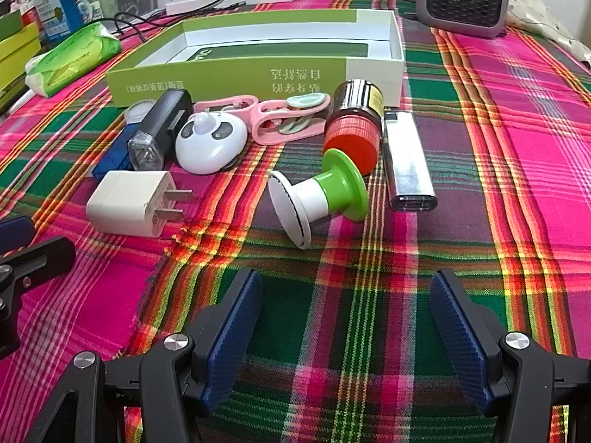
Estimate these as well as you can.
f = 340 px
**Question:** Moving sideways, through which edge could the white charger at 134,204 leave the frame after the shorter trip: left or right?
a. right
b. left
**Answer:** b.

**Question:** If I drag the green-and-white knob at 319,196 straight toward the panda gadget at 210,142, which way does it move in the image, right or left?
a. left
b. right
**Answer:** a.

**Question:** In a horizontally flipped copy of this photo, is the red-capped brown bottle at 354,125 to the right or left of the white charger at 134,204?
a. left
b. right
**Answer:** a.

